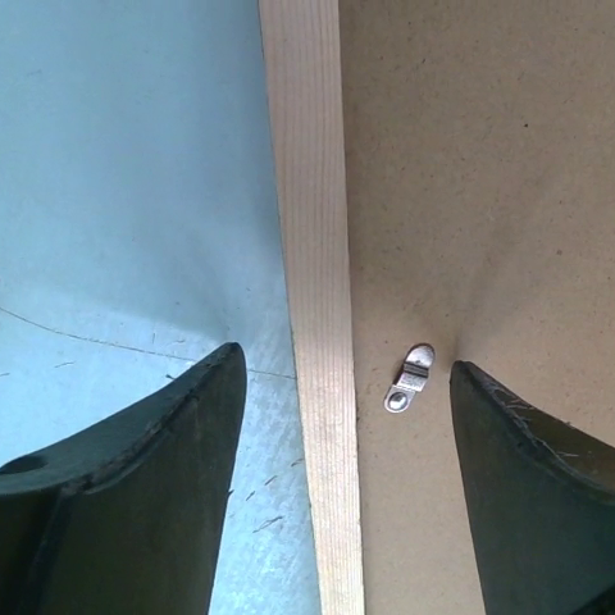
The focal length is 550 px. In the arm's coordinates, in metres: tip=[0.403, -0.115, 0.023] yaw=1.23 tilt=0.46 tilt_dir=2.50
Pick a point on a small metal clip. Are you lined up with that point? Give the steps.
Small metal clip: at (413, 381)
Where the gripper would land: (341, 366)
Offset right in the picture ≈ 0.021 m
Offset up in the picture ≈ -0.008 m
Picture right, in the arm's axes = (cos(yaw), sin(yaw)) = (cos(1.23), sin(1.23)) = (0.334, 0.942)
Picture up, in the arm's axes = (-sin(yaw), cos(yaw)) = (-0.942, 0.334)
Move = offset right * picture right + offset up * picture up = 0.021 * (0.334, 0.942) + (-0.008) * (-0.942, 0.334) = (0.015, 0.017) m
New position = tip + move = (0.403, -0.115) + (0.015, 0.017) = (0.418, -0.098) m
Length of the move = sqrt(0.015^2 + 0.017^2) = 0.023 m
Lined up (within 0.02 m)? 0.023 >= 0.02, so no
